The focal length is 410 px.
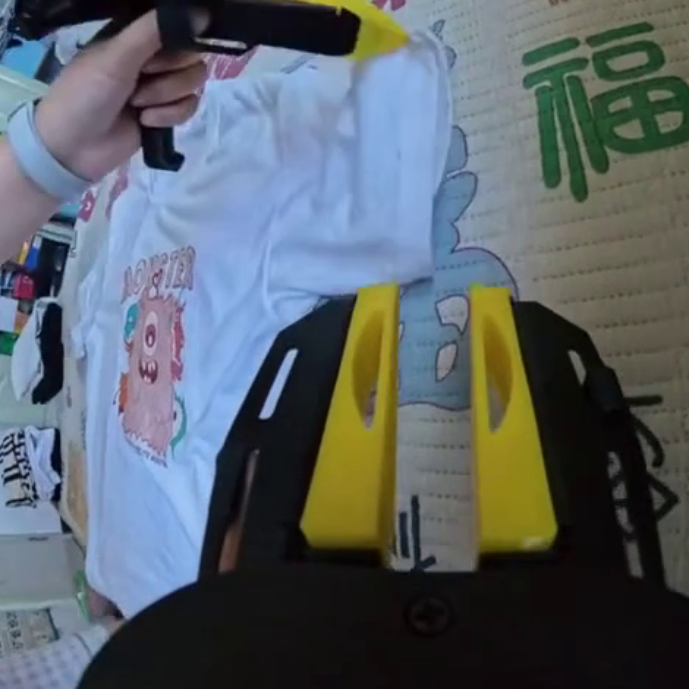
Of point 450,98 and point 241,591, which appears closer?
point 241,591

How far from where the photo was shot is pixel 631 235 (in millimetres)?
146

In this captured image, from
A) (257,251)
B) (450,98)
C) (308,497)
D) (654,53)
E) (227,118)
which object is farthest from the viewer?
(227,118)

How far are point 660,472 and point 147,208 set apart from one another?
58.8 centimetres

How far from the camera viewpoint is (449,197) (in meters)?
0.21

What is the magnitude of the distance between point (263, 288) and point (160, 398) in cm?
19.1

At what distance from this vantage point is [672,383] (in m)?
0.13

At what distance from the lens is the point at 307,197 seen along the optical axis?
0.924ft

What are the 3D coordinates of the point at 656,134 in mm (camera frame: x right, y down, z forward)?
(141, -97, 137)

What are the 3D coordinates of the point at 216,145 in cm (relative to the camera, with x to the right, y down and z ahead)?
(-14.1, -19.9, 39.4)

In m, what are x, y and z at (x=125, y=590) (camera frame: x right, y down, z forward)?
(-0.324, 0.344, 0.500)

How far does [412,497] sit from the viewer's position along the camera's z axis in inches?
8.08

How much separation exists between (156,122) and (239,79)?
241mm

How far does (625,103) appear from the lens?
0.480ft

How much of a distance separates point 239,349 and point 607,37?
0.32 meters

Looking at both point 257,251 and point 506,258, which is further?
point 257,251

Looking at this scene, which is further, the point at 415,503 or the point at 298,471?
the point at 415,503

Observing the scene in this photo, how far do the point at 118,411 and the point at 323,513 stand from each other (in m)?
0.53

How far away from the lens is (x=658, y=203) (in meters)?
0.14

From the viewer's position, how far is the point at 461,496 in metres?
0.19

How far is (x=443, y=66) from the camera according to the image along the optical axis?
21.6 centimetres

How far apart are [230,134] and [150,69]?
0.688ft

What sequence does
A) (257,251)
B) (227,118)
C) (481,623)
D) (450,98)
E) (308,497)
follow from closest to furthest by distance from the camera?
(481,623), (308,497), (450,98), (257,251), (227,118)
